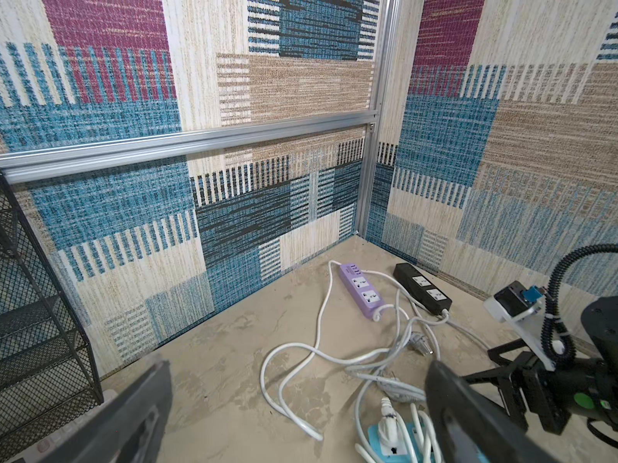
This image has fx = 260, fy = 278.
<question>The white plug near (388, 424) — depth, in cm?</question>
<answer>Approximately 38.3 centimeters.</answer>
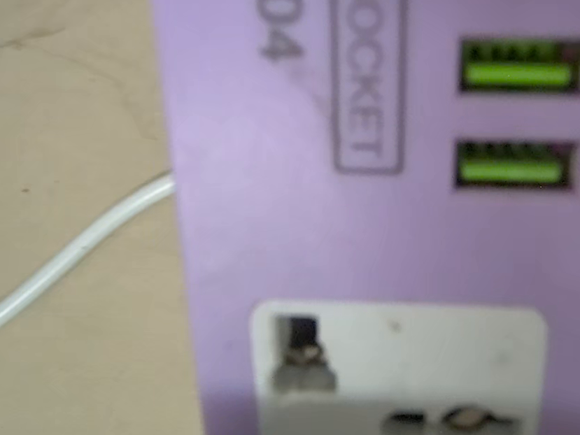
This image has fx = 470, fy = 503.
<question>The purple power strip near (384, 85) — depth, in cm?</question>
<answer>Approximately 4.9 centimeters.</answer>
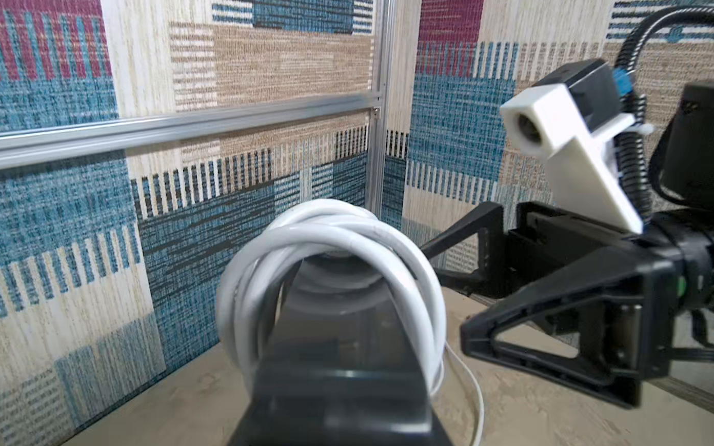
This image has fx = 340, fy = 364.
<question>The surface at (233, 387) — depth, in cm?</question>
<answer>Approximately 55.2 centimeters.</answer>
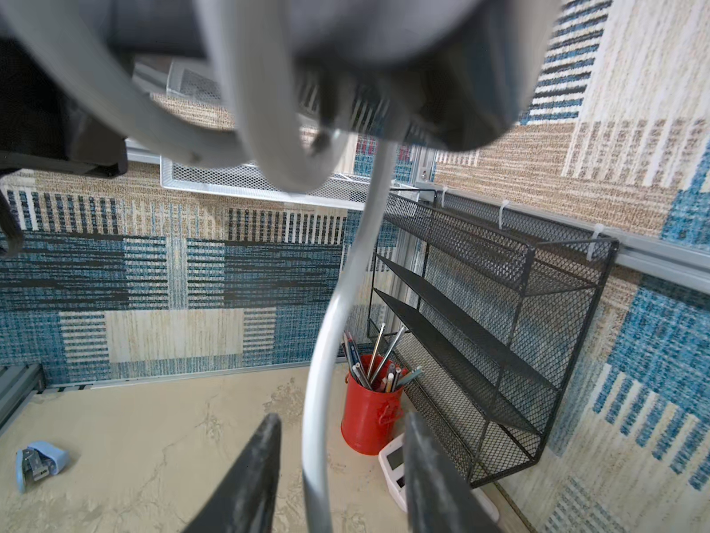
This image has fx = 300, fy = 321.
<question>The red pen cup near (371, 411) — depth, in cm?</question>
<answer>Approximately 46.7 centimeters.</answer>
